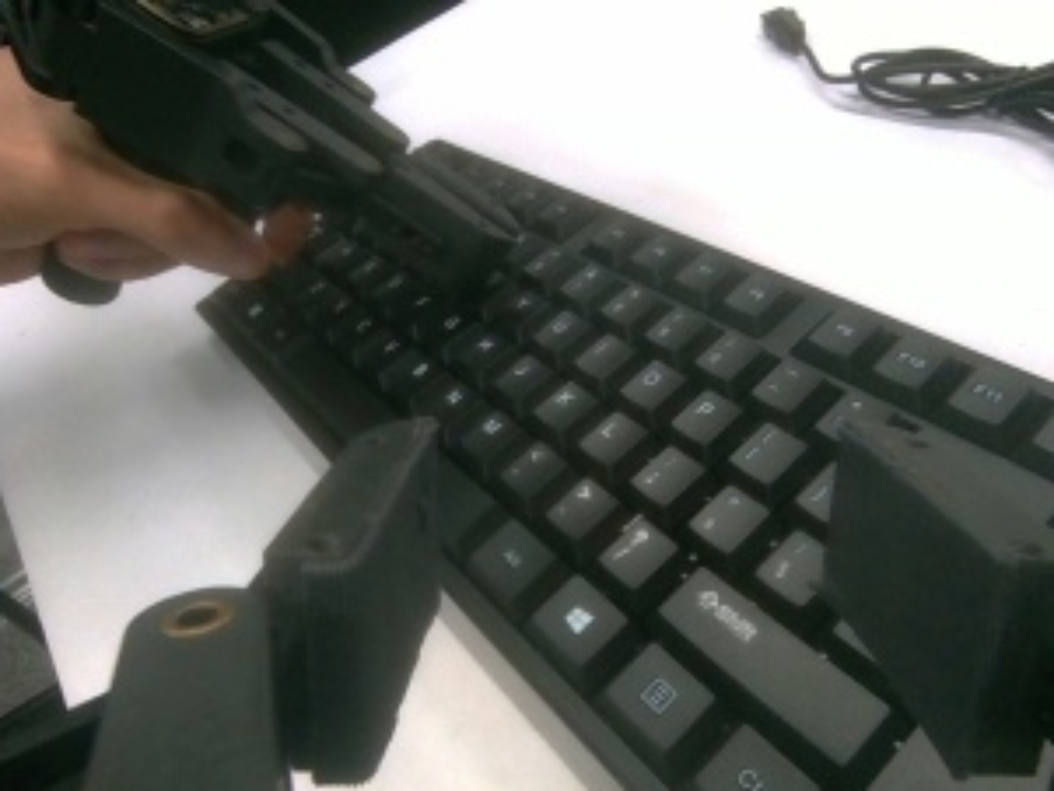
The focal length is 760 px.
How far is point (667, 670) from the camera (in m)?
0.15
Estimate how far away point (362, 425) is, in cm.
22.4
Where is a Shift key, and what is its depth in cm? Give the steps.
Location: (761, 656)
Opposite edges: (674, 596), (863, 740)
Size in pixels = √((863 - 674)² + (740 - 596)²) = 238 px
Physical size ≈ 4.3 cm
Distance from the camera = focal length · physical size / size in pixels = 760 · 4.3 / 238 = 13.7 cm
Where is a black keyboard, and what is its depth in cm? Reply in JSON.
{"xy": [646, 376], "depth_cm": 20.1}
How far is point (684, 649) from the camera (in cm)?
15.3
